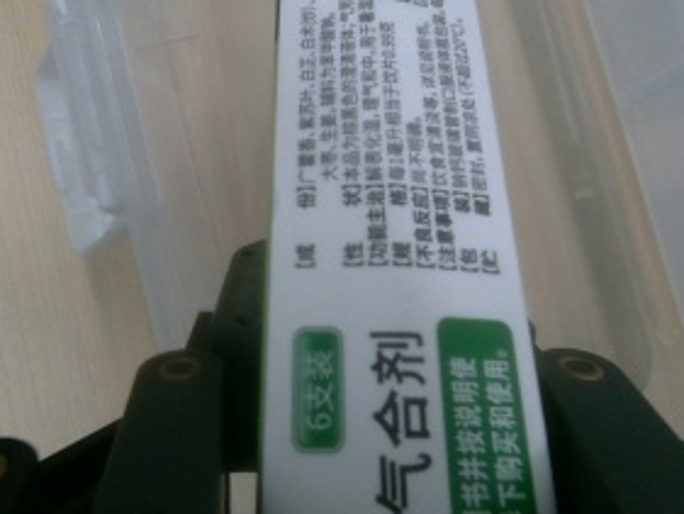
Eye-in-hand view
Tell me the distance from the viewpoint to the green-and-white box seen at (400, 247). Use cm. 7.2 centimetres.
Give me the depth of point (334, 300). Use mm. 69 millimetres.
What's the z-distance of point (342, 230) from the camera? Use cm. 7.2 centimetres.
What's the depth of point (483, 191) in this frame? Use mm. 76 millimetres.
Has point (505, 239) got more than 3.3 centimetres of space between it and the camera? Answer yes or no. Yes.
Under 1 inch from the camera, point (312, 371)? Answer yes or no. No.
